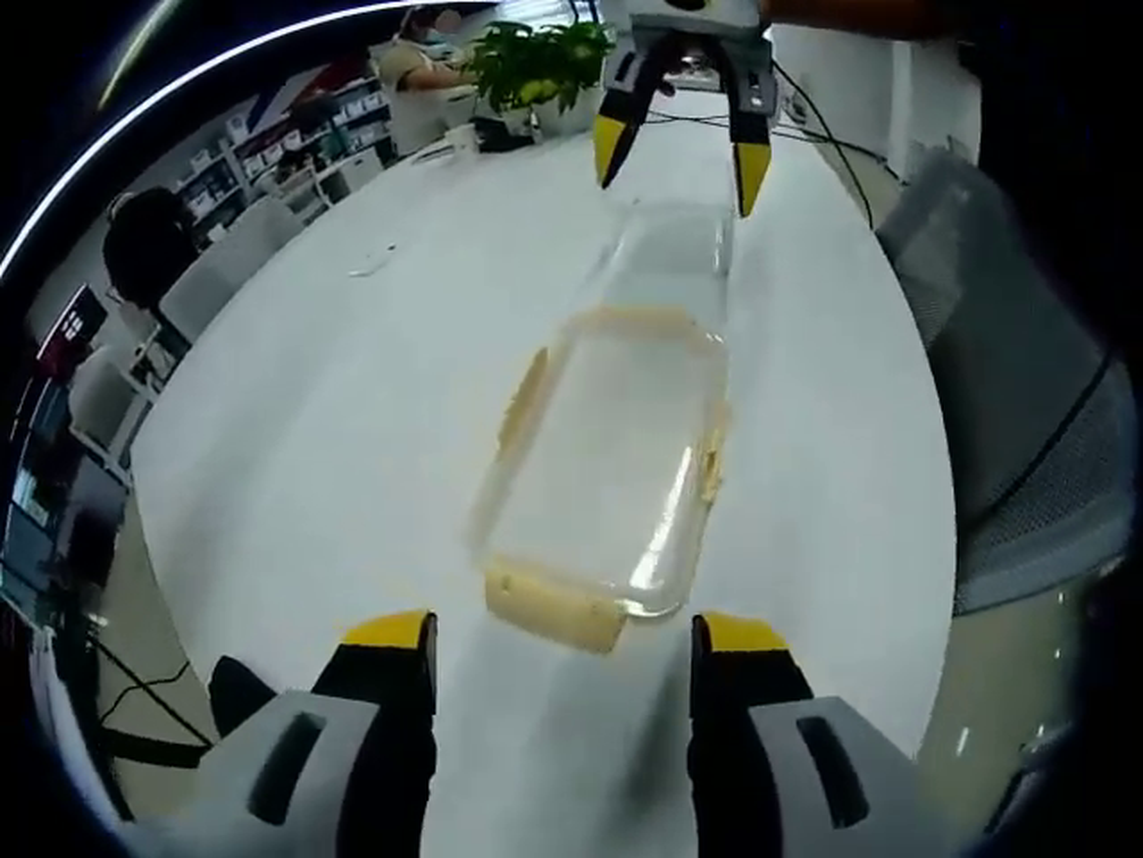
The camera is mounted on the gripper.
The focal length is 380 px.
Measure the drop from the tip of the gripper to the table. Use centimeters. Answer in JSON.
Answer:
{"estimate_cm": 4.2}
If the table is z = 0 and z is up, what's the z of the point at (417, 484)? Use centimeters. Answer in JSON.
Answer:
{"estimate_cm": 0.0}
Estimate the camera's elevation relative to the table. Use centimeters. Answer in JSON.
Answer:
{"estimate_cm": 17.2}
